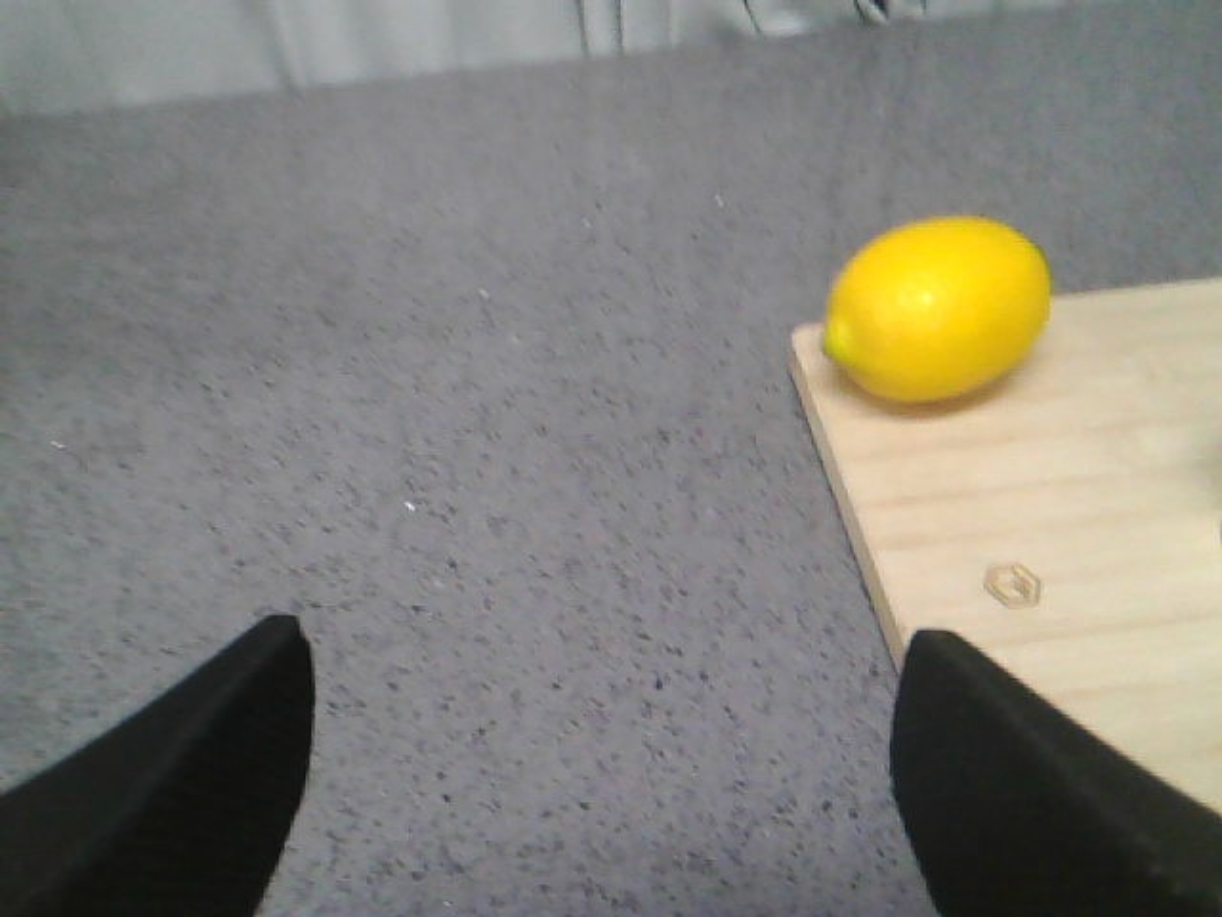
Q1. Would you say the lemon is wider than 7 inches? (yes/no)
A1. No

